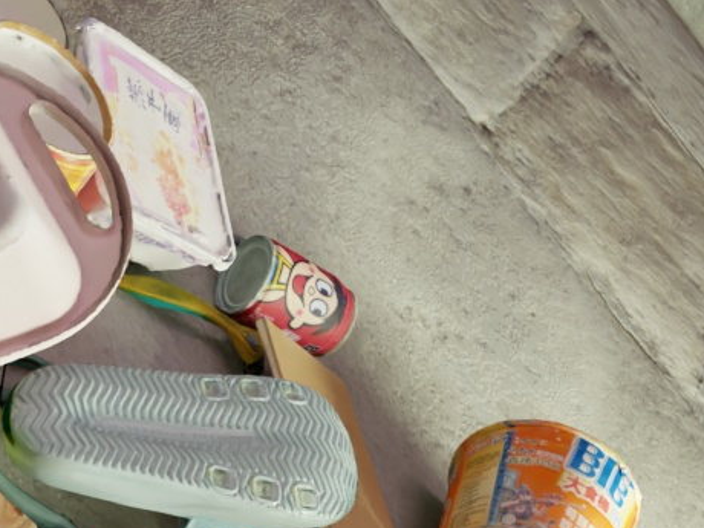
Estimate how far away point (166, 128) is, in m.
0.974
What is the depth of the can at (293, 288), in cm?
107.5
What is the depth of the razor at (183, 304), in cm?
101.9
